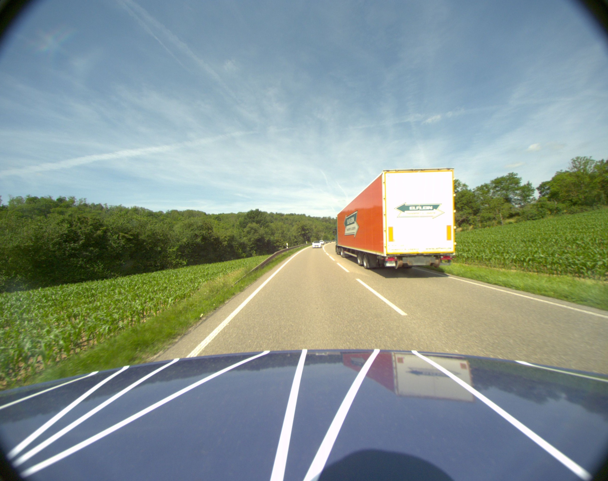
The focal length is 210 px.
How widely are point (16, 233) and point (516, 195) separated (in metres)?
107

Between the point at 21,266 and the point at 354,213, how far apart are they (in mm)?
35760

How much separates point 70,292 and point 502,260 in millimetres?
27586

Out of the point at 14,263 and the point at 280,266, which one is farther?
the point at 14,263

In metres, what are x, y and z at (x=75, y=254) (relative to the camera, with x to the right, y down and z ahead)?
(-30.02, 1.57, 27.92)

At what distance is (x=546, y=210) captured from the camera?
2097 inches

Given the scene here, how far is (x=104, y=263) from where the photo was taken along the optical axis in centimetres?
2949

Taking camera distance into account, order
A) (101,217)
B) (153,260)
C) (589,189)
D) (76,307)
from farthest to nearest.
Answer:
(589,189) > (153,260) > (101,217) > (76,307)

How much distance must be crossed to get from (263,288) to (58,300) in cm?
1396

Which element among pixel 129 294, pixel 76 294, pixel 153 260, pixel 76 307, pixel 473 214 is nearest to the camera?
pixel 473 214

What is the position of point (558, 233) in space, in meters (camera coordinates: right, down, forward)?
(24.80, -0.95, 20.90)

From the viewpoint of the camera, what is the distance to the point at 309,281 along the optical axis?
8788mm

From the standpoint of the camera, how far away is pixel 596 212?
41559mm

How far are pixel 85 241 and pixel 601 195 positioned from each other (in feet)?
334

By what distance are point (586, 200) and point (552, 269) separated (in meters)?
72.0

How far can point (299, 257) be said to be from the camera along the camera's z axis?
2054 centimetres

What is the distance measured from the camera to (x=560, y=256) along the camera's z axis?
421 inches

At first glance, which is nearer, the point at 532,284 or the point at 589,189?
the point at 532,284

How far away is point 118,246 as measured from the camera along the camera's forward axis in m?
30.4

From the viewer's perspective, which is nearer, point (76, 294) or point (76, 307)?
point (76, 307)

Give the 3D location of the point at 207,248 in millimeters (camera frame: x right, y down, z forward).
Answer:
(-20372, 1111, 44673)

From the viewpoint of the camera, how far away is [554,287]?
265 inches

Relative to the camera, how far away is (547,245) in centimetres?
1519
